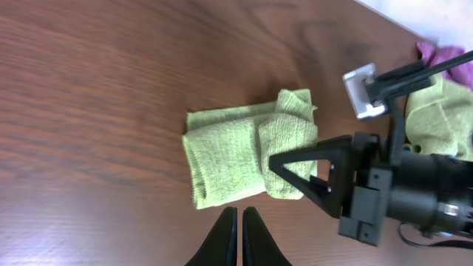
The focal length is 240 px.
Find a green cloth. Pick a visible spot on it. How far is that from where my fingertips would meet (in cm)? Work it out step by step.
Where the fingertips would meet: pixel (235, 218), depth ≈ 9.5 cm
Green cloth: pixel (235, 136), depth ≈ 27.9 cm
Ahead = object depth − fingertip depth = 27.9 − 9.5 = 18.4 cm
Right of the fingertips ≈ -0.3 cm
Down from the fingertips ≈ -3.1 cm
Straight-line distance = √(ahead² + right² + down²) = √(18.4² + (-0.3)² + (-3.1)²) = 18.7 cm
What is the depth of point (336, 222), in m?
0.373
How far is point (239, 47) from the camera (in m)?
0.321
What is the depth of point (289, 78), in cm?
35.3
